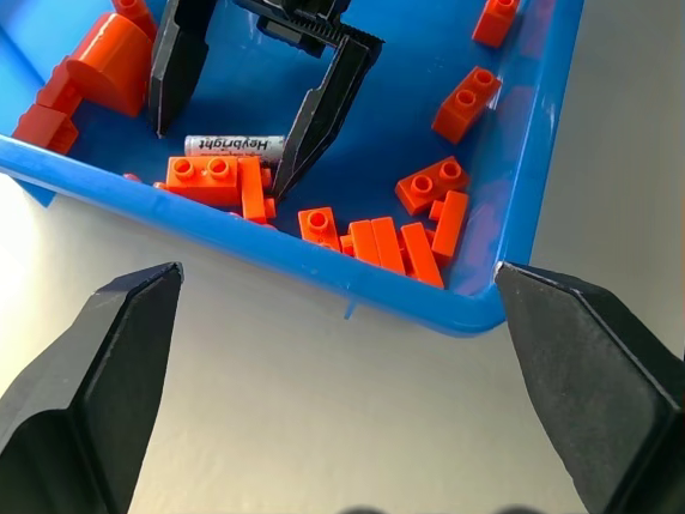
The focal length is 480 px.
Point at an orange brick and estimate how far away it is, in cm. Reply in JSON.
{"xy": [428, 185], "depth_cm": 20.5}
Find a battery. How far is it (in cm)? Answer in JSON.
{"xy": [266, 146], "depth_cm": 20.5}
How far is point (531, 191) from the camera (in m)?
0.160
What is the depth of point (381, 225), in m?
0.192
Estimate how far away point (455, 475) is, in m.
0.187
